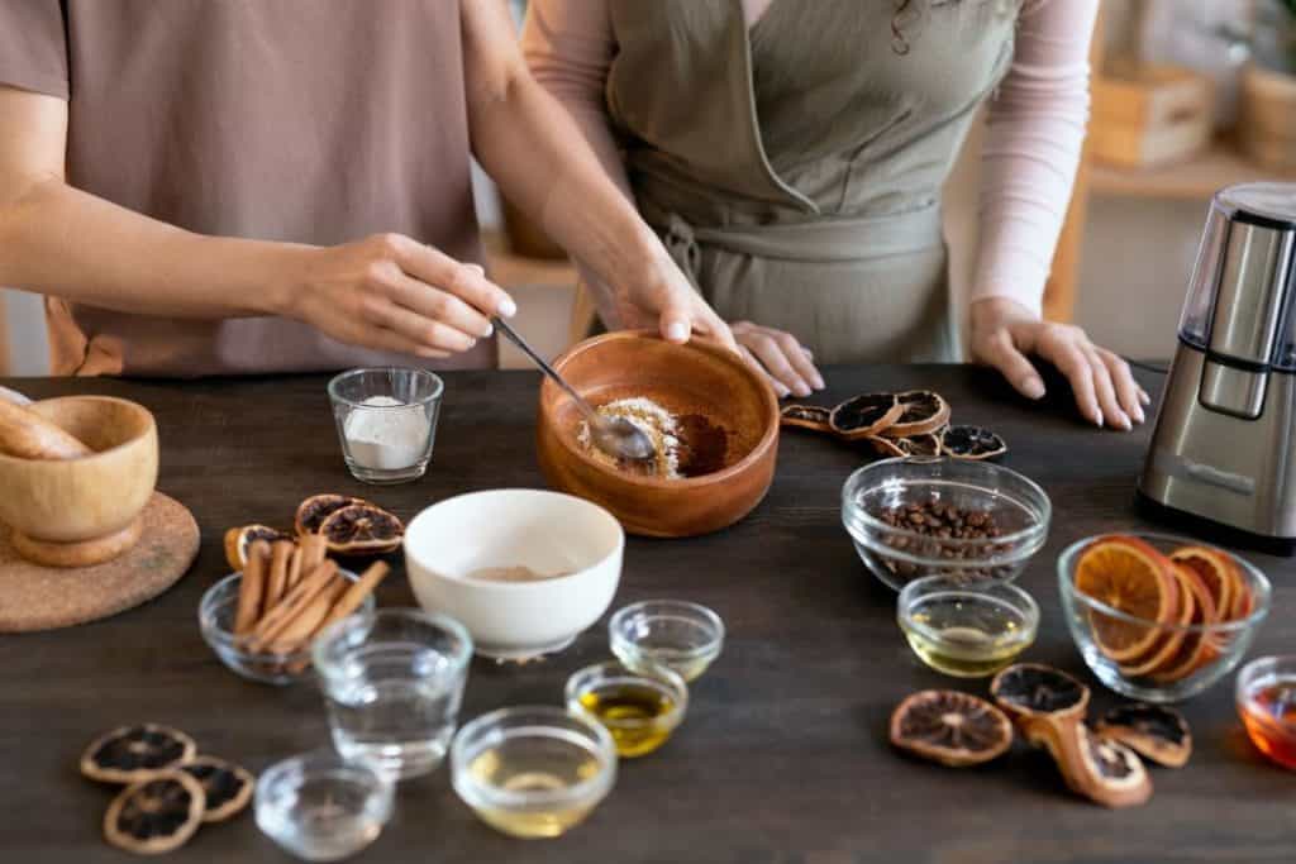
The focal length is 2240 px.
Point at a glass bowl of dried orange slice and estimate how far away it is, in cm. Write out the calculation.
Location: (1158, 611)
Opposite edges: (1061, 591), (1257, 630)
Apparent size = √((1257 - 1061)² + (630 - 591)²) = 200 px
Physical size ≈ 11.8 cm
Depth = focal length × physical size / apparent size = 2240 × 11.8 / 200 = 132.2 cm
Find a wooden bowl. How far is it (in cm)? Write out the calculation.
Location: (681, 396)
Opposite edges: (541, 394), (773, 464)
Apparent size = √((773 - 541)² + (464 - 394)²) = 242 px
Physical size ≈ 16.6 cm
Depth = focal length × physical size / apparent size = 2240 × 16.6 / 242 = 153.7 cm
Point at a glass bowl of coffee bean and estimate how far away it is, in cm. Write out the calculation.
Location: (942, 519)
Opposite edges: (842, 514), (1046, 526)
Apparent size = √((1046 - 842)² + (526 - 514)²) = 204 px
Physical size ≈ 13.3 cm
Depth = focal length × physical size / apparent size = 2240 × 13.3 / 204 = 146.0 cm
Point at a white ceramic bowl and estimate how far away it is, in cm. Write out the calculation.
Location: (505, 547)
Opposite edges: (408, 557), (619, 576)
Apparent size = √((619 - 408)² + (576 - 557)²) = 212 px
Physical size ≈ 13.0 cm
Depth = focal length × physical size / apparent size = 2240 × 13.0 / 212 = 137.4 cm
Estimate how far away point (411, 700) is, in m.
1.237
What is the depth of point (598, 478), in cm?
144.5
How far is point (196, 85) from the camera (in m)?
1.649
